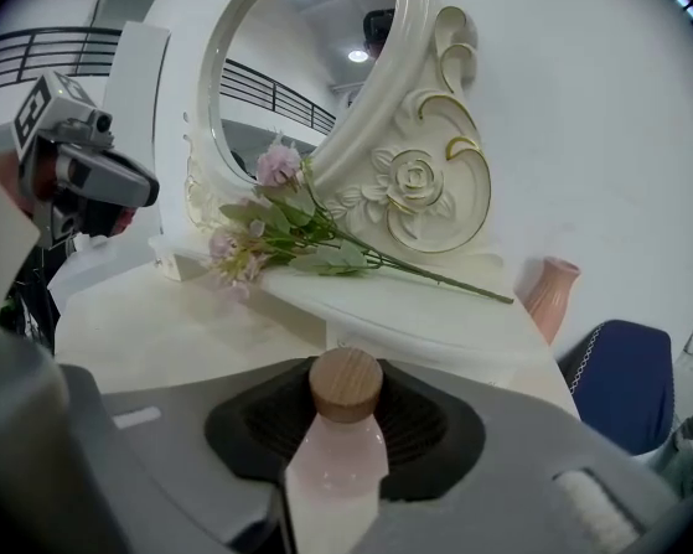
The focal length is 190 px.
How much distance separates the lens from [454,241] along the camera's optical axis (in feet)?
0.649

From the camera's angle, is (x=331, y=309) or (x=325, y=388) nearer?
(x=325, y=388)

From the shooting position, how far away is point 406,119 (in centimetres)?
17.1

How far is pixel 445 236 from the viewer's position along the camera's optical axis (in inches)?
7.85

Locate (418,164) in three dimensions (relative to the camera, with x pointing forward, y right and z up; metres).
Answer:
(0.186, 0.082, 0.128)

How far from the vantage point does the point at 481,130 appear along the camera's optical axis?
14.5 centimetres

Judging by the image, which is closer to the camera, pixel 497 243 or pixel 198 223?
pixel 497 243

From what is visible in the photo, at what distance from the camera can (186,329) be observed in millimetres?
228

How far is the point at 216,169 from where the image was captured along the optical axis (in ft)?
1.075

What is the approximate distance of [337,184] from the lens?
224 mm

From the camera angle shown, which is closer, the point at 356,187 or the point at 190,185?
the point at 356,187

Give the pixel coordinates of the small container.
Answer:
(331, 461)

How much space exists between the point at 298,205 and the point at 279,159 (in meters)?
0.047

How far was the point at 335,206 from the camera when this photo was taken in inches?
9.16

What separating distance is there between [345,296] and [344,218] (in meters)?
0.114

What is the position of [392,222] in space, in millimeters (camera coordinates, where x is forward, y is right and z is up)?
(214, 55, 65)

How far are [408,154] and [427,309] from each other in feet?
0.565
